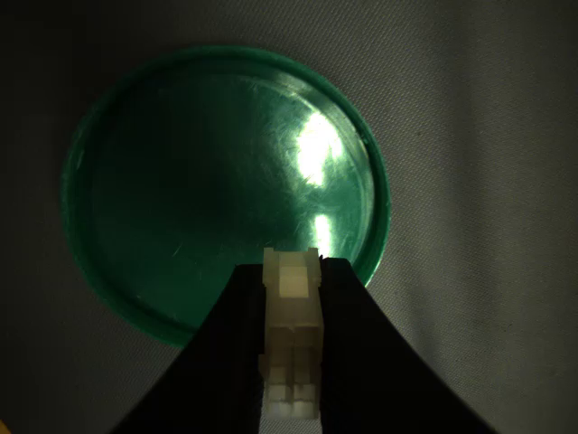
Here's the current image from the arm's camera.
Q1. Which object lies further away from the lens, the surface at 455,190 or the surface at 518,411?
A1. the surface at 518,411

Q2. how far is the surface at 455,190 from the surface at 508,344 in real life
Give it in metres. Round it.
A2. 0.06 m

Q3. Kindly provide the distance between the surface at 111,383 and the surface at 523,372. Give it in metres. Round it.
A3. 0.14 m

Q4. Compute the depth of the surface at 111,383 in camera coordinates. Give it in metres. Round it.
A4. 0.18 m

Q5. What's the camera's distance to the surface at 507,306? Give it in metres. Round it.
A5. 0.18 m

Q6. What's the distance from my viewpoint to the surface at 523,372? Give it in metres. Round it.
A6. 0.19 m

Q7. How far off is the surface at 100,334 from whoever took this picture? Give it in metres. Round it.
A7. 0.17 m

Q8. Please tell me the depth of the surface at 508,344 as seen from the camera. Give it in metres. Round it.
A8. 0.18 m

